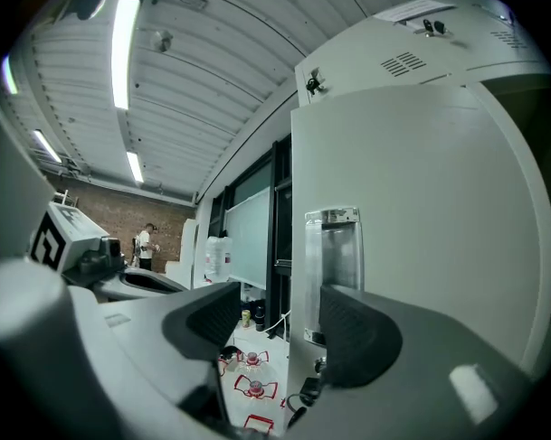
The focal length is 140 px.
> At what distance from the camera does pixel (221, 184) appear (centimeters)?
294.1 cm.
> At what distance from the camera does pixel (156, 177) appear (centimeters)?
285.7 cm.
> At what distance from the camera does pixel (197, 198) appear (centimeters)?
389.3 cm.
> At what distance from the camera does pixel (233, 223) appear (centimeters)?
241.9 cm.
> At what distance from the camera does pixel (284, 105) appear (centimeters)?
119.4 cm.
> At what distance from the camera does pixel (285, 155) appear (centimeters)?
166.2 cm.
